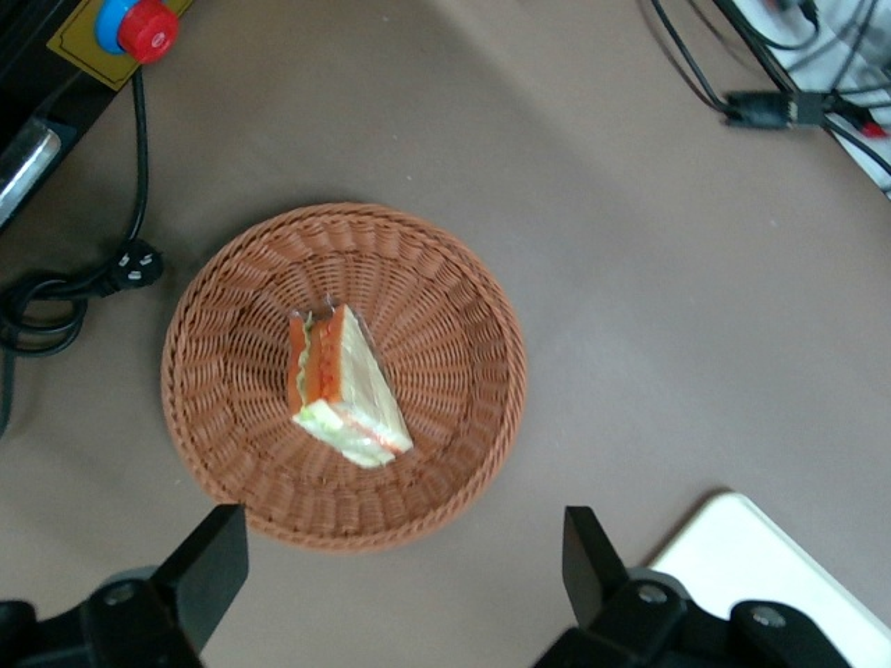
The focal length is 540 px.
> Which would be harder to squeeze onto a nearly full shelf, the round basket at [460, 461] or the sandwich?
The round basket.
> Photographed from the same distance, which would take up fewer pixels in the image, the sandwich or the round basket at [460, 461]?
The sandwich.
